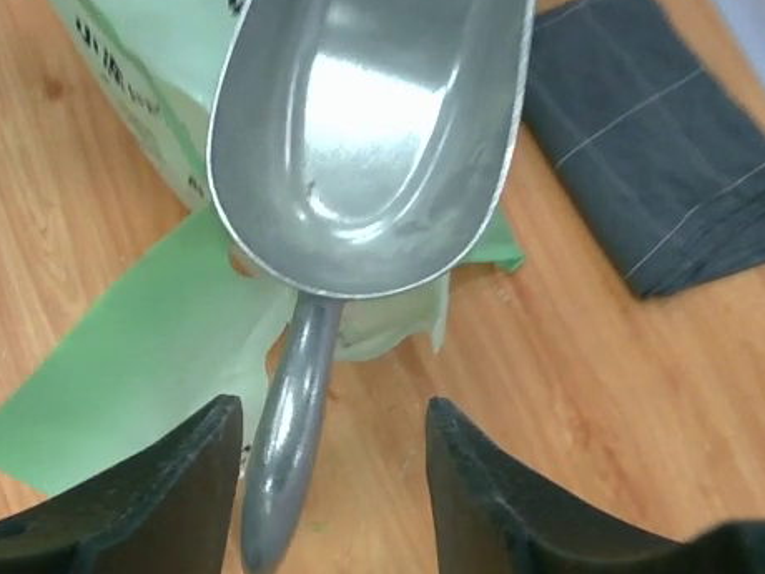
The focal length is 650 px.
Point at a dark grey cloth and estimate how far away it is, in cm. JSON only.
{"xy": [677, 185], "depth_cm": 49.8}
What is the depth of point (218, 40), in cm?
27.7
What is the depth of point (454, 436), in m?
0.12
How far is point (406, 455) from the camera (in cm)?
40.9
